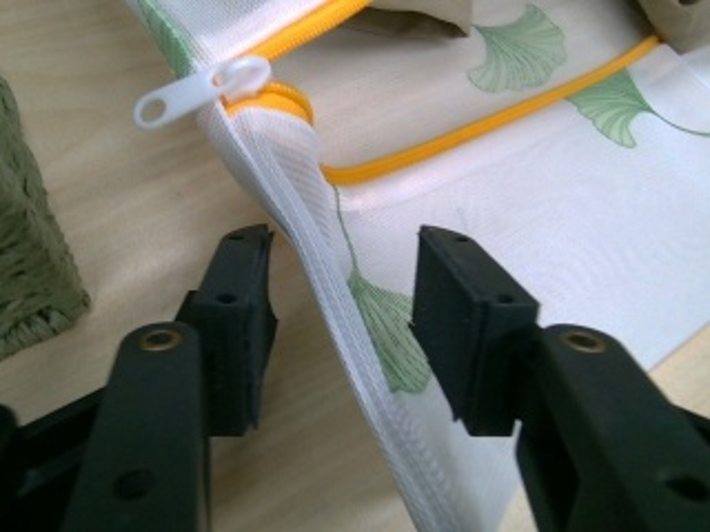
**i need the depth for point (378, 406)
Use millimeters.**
89 millimeters

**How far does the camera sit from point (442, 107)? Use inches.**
6.3 inches

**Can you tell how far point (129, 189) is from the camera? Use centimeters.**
12.7 centimeters

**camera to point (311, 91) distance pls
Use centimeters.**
14.9 centimeters

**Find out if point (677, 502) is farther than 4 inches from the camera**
No

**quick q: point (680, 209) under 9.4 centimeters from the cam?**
No

